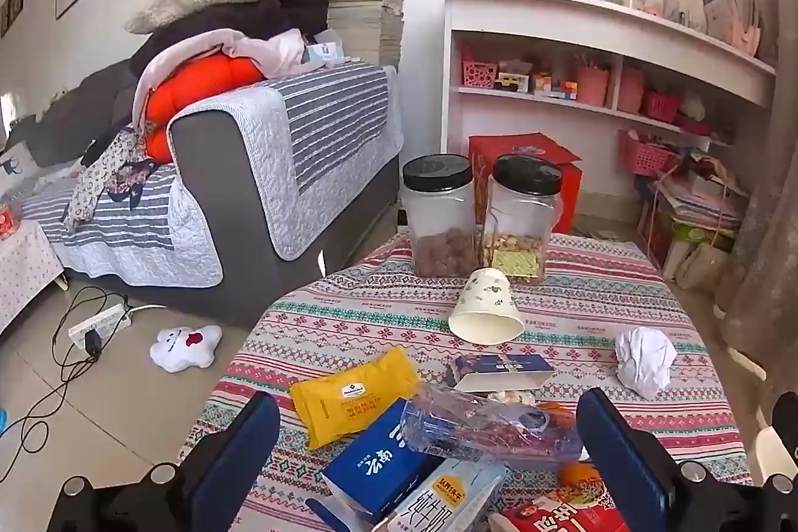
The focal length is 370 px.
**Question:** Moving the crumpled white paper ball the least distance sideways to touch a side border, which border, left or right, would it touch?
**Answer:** Right

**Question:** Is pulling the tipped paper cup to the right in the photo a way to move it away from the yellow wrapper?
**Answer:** Yes

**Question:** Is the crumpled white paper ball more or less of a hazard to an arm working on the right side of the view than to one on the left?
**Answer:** More

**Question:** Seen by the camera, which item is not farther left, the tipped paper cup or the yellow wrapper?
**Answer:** The tipped paper cup

